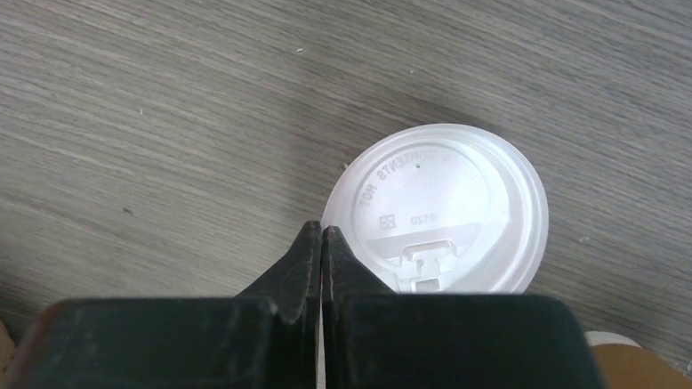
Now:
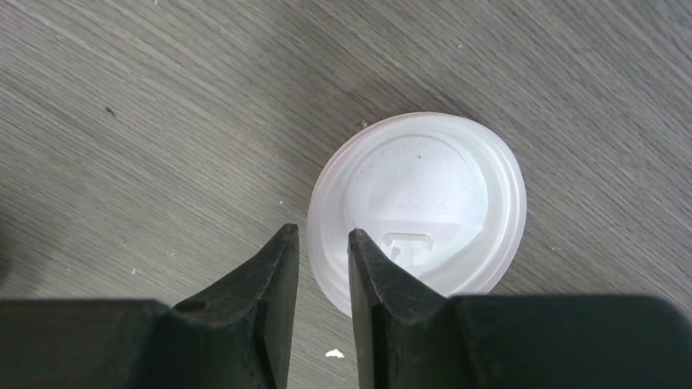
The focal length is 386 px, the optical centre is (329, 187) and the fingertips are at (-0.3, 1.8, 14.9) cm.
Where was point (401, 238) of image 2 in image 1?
[421, 249]
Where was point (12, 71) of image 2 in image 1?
[47, 198]
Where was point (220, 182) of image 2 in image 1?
[232, 250]
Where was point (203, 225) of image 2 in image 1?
[227, 292]
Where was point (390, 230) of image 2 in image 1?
[408, 244]
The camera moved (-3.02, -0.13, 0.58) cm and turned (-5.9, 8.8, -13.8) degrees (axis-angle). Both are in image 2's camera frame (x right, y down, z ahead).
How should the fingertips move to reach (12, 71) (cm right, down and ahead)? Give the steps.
Same point in image 1: (47, 198)
Lens distortion: small
With the camera's turn undone = (47, 198) rotated by (5.9, -8.8, 13.8) degrees = (-49, 71)
Parallax in x = -49 - 12 = -61 px
Pixels from centre = -49 - 329 = -378 px
Depth = (focal length * move right - pixels from centre * move ahead) / parallax = (386 * (-3.02) - (-378) * 0.58) / (-61) = (-1165.72 - (-219.24)) / (-61) = -946.48 / (-61) = 15.5 cm
Right of the camera: about -12.9 cm
Down from the camera: about -4.7 cm
From the fingertips = (right, down, depth) - fingertips = (-12.9, -4.7, 15.5) - (-0.3, 1.8, 14.9) = (-12.6, -6.5, 0.6) cm
Between the fingers? no
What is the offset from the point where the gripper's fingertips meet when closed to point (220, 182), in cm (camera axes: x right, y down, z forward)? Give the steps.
Same point in image 1: (232, 250)
Lens distortion: small
With the camera's turn undone = (232, 250) rotated by (5.9, -8.8, 13.8) degrees = (159, 179)
Parallax in x = 159 - 220 = -61 px
Pixels from centre = 159 - 329 = -170 px
Depth = (focal length * move right - pixels from centre * move ahead) / parallax = (386 * (-3.02) - (-170) * 0.58) / (-61) = (-1165.72 - (-98.6)) / (-61) = -1067.12 / (-61) = 17.5 cm
Right of the camera = (x - centre x) * depth / focal length = (220 - 329) * 17.5 / 386 = -4.9 cm
Down from the camera = (y - centre y) * depth / focal length = (182 - 187) * 17.5 / 386 = -0.2 cm
From the fingertips = (right, down, depth) - fingertips = (-4.9, -0.2, 17.5) - (-0.3, 1.8, 14.9) = (-4.6, -2.0, 2.6) cm
Between the fingers? no
